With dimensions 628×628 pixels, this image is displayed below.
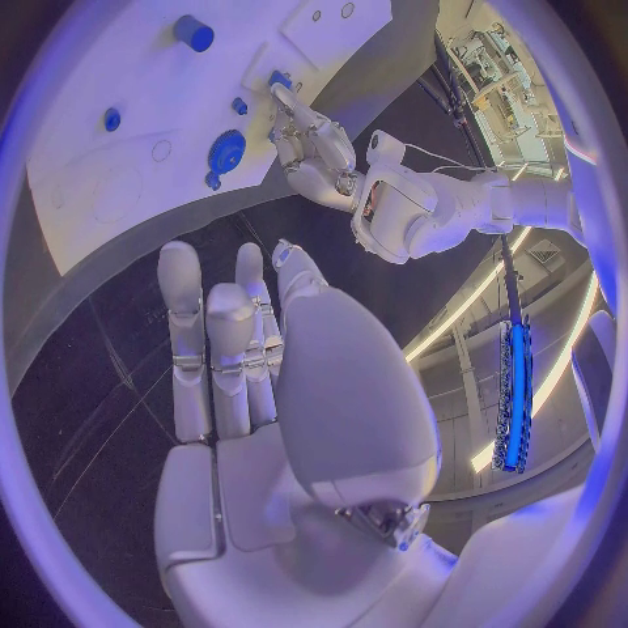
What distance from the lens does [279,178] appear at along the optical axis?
1.383 feet

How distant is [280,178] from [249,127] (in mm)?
242

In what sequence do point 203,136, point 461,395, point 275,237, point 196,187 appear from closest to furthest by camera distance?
point 203,136 → point 196,187 → point 275,237 → point 461,395

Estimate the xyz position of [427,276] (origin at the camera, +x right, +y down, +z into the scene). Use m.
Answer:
(0.789, -0.198, 1.000)

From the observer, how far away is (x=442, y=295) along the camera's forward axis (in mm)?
1036

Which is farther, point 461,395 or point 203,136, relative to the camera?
point 461,395

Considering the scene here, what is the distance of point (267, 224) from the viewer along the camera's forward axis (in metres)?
0.931

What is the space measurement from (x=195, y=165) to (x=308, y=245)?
0.811 m

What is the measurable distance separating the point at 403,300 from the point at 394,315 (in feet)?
0.340

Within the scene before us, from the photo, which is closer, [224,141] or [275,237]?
[224,141]

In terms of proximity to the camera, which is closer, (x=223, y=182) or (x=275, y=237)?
(x=223, y=182)

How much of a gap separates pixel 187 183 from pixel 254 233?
0.787 metres

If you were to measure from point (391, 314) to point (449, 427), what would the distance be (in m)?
2.341

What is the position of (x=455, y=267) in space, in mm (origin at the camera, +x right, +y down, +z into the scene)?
(1046, -264, 969)

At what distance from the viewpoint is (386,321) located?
3.606ft

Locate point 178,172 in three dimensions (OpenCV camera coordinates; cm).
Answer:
(-16.9, -14.9, 16.5)

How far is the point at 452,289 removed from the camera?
1.020 m

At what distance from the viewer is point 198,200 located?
245mm

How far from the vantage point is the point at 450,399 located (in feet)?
6.915

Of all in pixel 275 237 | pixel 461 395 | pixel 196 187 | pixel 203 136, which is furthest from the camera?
pixel 461 395

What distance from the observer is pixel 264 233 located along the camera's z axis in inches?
37.23

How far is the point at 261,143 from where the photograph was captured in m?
0.252

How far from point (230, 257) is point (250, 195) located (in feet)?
1.589
